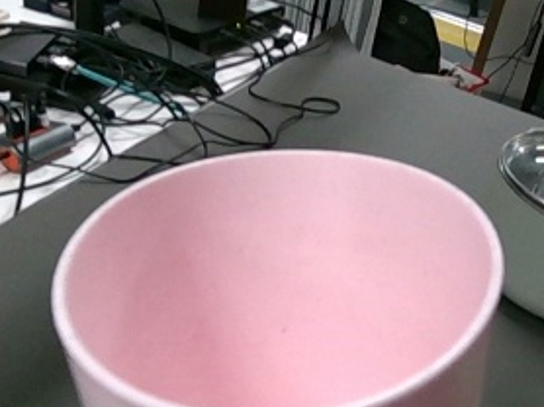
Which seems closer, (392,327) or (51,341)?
(392,327)

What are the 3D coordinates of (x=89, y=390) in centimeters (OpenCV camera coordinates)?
(-2.4, 2.5, 10.2)

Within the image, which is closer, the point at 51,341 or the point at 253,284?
the point at 253,284

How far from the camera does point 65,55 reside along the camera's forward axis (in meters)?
1.075

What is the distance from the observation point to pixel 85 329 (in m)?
0.117

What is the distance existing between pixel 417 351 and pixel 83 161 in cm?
85.7

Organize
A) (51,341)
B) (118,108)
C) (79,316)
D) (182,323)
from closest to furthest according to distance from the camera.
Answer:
(79,316), (182,323), (51,341), (118,108)

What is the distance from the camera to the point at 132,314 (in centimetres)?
13.7

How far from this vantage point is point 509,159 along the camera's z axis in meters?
0.828

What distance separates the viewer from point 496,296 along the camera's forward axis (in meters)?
0.111

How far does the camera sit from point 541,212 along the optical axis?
757mm

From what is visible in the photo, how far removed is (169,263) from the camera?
0.474 feet

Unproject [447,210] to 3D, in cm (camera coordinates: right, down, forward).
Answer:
(3.2, 0.1, 13.6)

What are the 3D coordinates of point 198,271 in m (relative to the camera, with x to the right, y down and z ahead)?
(-0.014, 0.013, 0.150)

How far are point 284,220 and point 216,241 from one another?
0.014m

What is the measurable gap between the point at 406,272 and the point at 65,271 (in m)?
0.065

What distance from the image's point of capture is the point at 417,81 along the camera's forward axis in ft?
4.372

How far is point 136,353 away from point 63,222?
0.742 m

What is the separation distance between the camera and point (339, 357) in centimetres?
16.3

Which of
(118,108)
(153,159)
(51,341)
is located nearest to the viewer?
(51,341)

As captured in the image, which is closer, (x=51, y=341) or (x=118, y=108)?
(x=51, y=341)

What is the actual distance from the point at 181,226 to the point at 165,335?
22mm

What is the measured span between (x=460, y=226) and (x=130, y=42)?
1139mm
